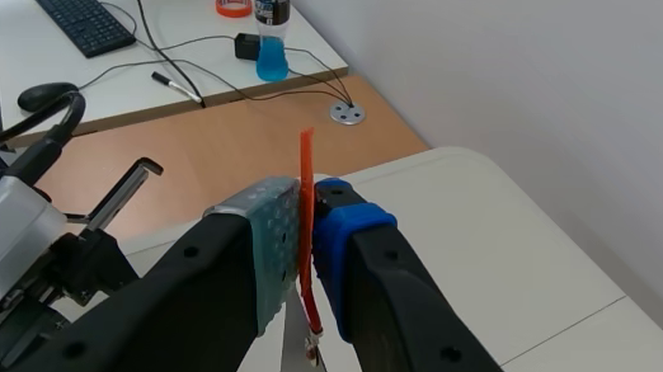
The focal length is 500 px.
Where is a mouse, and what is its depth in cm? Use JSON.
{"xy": [37, 95], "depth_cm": 90.5}
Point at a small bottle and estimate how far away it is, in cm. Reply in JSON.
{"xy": [272, 4], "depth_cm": 93.6}
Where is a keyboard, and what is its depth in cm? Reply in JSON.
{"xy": [80, 15], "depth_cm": 112.5}
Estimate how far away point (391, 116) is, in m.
1.029
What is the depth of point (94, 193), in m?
0.804
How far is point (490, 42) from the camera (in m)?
0.760
